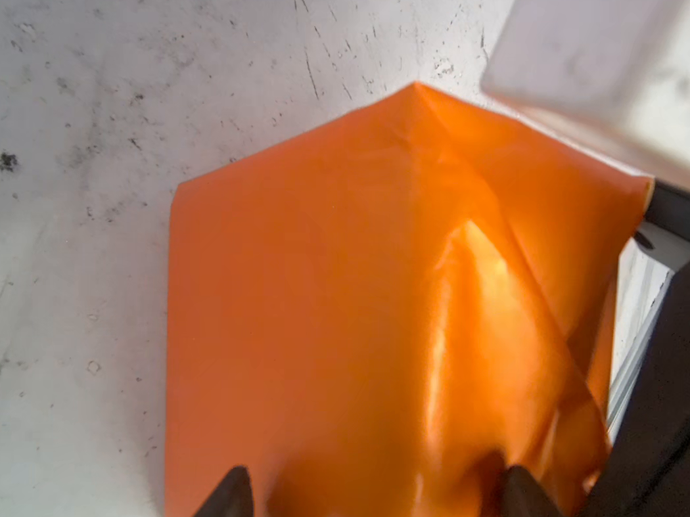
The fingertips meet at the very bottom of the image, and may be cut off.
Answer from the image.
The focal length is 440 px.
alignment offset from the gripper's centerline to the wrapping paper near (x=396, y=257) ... Right: 0.003 meters, up: 0.051 meters.
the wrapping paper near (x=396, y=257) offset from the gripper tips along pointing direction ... 0.006 meters.
